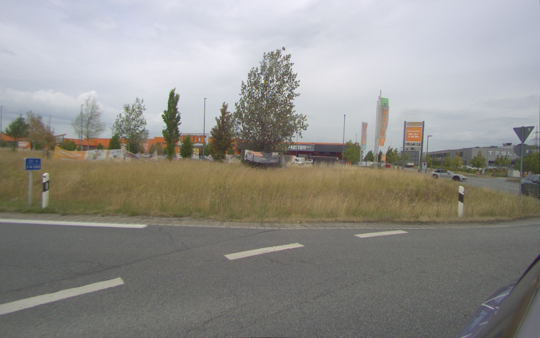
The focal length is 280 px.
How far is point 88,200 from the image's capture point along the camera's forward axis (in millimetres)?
10557

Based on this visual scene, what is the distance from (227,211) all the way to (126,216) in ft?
8.67

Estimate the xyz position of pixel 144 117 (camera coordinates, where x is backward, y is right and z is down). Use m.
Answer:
(-29.17, -12.78, -4.91)

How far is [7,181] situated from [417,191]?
18684 millimetres

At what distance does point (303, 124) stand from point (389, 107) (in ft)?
42.1

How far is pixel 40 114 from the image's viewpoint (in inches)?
1581

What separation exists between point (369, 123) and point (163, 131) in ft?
143

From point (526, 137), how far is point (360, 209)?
10.8 metres

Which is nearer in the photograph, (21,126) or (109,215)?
(109,215)

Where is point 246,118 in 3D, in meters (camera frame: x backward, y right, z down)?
(-23.69, -1.68, -3.86)

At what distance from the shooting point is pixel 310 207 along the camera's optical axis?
826cm

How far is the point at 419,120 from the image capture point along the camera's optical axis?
3598cm

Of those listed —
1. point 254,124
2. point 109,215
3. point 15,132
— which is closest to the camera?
point 109,215

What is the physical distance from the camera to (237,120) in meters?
25.0

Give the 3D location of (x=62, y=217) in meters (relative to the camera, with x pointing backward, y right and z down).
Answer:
(-6.72, -4.92, 1.18)

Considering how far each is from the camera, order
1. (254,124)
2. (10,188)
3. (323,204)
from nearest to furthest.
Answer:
(323,204)
(10,188)
(254,124)

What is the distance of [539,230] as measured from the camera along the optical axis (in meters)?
6.98

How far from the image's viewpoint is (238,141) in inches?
949

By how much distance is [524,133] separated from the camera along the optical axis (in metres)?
13.2

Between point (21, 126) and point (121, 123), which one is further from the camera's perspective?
point (21, 126)

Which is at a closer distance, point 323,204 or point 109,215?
point 109,215

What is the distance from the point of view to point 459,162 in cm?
7246

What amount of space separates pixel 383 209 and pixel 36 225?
9104mm
